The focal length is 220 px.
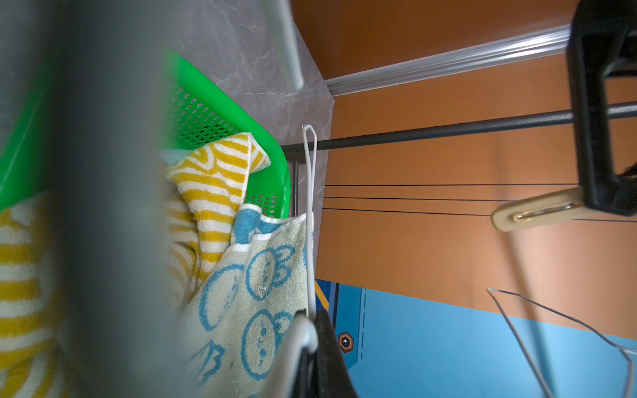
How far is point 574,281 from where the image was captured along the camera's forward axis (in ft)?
1.48

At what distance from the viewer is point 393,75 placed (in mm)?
710

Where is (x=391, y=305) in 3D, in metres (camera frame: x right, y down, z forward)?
(0.207, 0.270, 0.580)

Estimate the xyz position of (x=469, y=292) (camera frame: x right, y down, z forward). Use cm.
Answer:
(36.7, 21.2, 51.8)

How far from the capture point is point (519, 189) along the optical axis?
20.65 inches

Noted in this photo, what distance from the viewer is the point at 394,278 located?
591 millimetres

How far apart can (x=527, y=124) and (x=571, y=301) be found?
41.3 cm

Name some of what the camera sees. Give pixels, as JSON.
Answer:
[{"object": "white wire hanger", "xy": [309, 193]}]

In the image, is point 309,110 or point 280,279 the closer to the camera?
point 280,279

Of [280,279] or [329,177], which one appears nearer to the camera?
[280,279]

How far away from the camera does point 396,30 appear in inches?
23.26

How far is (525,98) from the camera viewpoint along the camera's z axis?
565 mm

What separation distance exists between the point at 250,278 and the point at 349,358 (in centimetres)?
54.4

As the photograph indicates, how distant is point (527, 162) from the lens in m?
0.53

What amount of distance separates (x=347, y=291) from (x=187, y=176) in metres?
0.56

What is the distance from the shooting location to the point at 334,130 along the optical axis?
0.78 meters

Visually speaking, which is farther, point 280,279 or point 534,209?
point 280,279

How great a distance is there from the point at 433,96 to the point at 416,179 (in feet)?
0.81
